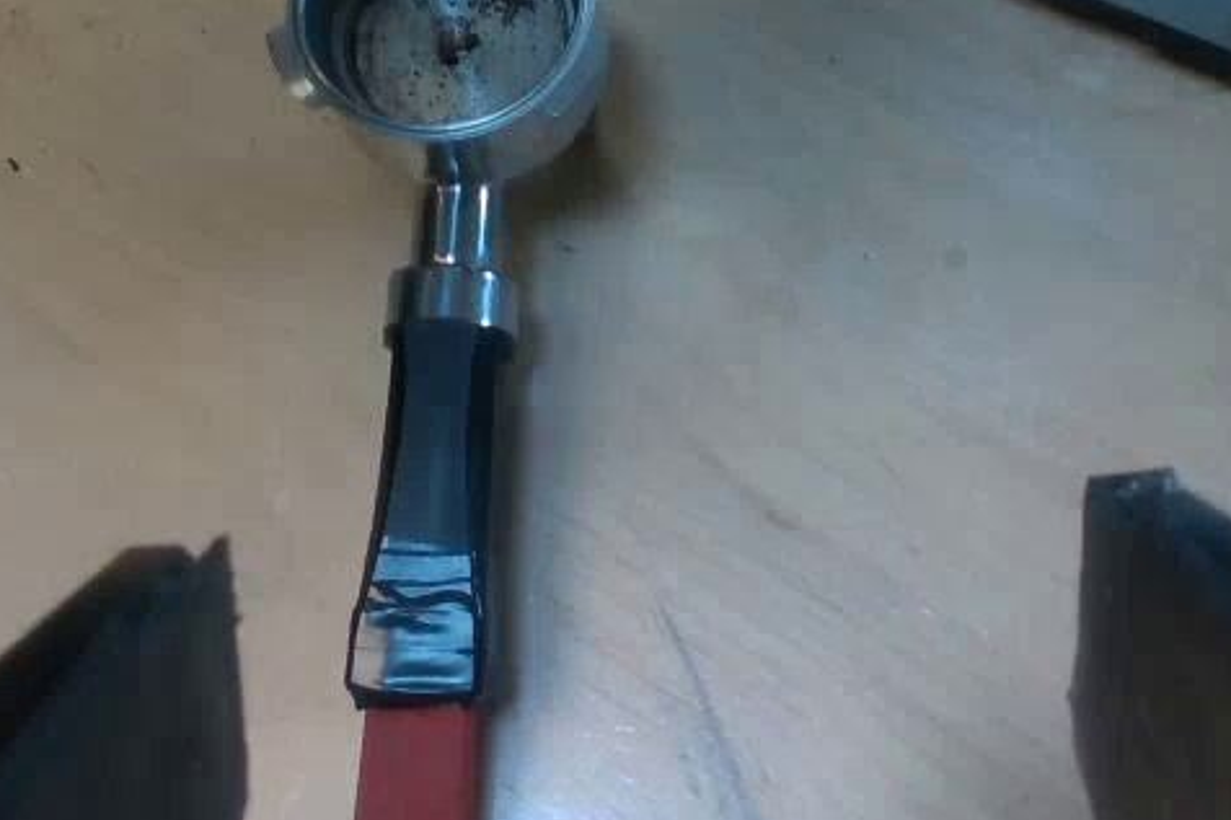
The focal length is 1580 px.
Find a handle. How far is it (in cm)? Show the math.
Pixel: (420, 616)
Endpoints: (413, 701), (444, 319)
Apparent size = sqrt((444 - 413)**2 + (701 - 319)**2) = 383 px
Actual size ~ 7.0 cm
Depth = focal length * actual size / apparent size = 1580 * 7.0 / 383 = 28.9 cm
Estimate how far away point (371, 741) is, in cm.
28.8
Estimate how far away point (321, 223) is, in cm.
35.5
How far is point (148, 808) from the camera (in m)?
0.09
